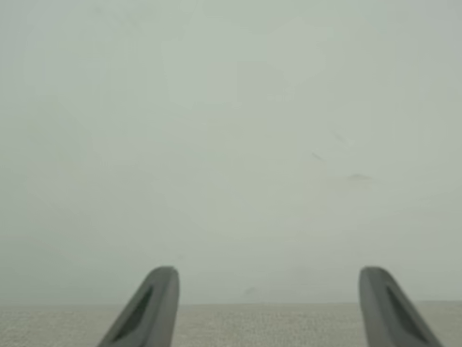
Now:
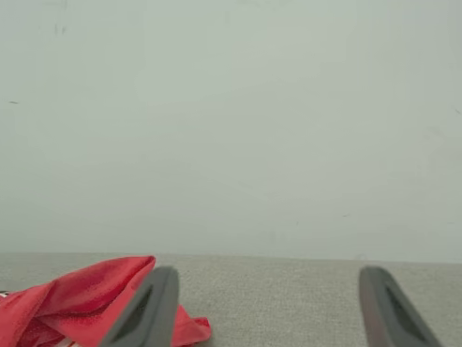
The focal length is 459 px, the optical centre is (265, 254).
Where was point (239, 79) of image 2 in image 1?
[101, 99]
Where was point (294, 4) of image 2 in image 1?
[158, 17]
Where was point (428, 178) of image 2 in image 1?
[315, 206]
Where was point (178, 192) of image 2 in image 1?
[40, 226]
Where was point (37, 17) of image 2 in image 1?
out of view
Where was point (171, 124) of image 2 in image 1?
[25, 149]
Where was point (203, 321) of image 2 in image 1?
out of view
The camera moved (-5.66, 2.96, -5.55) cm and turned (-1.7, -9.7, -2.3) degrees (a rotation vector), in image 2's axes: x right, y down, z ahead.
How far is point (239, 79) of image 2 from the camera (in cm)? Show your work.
Match in image 1: (101, 99)
Lens distortion: small
Corrected for the turn = (101, 99) rotated by (1.7, 9.7, 2.3) degrees = (189, 86)
Shift in x = 189 - 239 = -50 px
Pixels from centre = 189 - 265 = -76 px
Depth = (focal length * move right - pixels from centre * move ahead) / shift = (459 * (-5.66) - (-76) * (-5.55)) / (-50) = (-2597.94 - 421.8) / (-50) = -3019.74 / (-50) = 60.4 cm
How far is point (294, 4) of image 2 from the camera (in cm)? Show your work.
Match in image 1: (158, 17)
Lens distortion: small
Corrected for the turn = (158, 17) rotated by (1.7, 9.7, 2.3) degrees = (246, 3)
Shift in x = 246 - 294 = -48 px
Pixels from centre = 246 - 265 = -19 px
Depth = (focal length * move right - pixels from centre * move ahead) / shift = (459 * (-5.66) - (-19) * (-5.55)) / (-48) = (-2597.94 - 105.45) / (-48) = -2703.39 / (-48) = 56.3 cm
